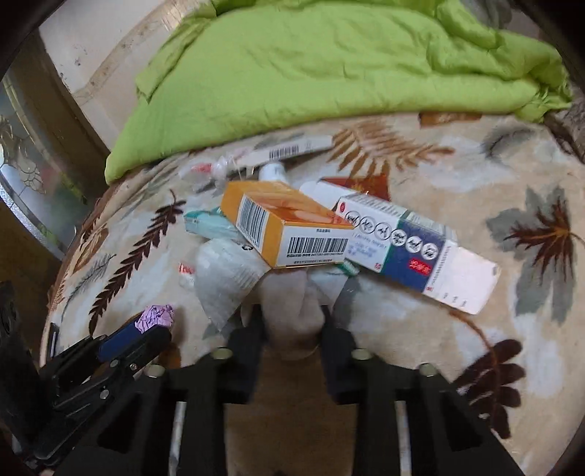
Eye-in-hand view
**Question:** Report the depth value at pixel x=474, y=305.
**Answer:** 9.6 centimetres

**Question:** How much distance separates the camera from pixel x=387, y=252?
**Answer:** 11.9 centimetres

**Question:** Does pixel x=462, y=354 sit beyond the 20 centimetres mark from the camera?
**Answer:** nope

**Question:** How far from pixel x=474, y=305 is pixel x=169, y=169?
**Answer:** 53.3 centimetres

